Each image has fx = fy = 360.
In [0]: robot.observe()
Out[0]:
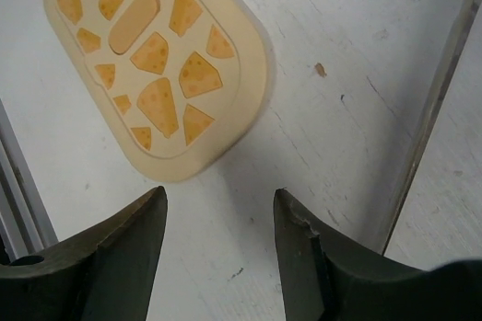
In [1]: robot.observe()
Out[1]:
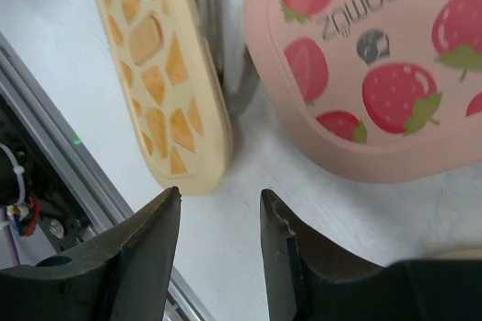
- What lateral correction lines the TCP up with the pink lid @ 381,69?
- right 0.054 m
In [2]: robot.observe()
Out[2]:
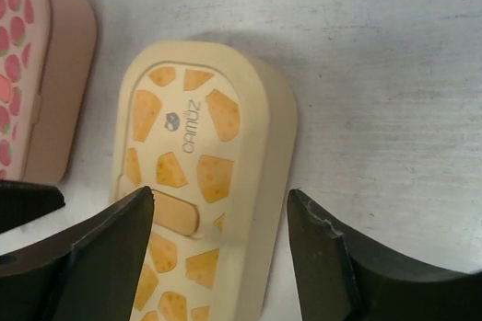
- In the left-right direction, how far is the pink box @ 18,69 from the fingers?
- left 0.163 m
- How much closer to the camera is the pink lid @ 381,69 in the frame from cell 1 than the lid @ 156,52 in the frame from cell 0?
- 0.085 m
